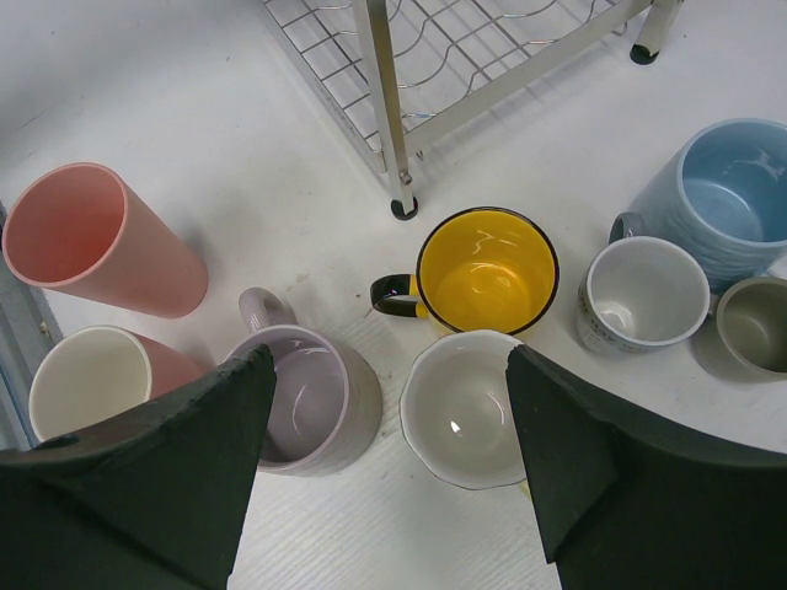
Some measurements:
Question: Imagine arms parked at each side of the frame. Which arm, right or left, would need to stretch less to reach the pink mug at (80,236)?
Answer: Left

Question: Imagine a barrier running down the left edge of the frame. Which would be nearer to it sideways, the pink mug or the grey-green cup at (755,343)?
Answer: The pink mug

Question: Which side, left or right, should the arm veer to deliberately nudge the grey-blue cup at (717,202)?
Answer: Right

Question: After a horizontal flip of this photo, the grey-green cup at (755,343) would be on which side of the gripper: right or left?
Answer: Left

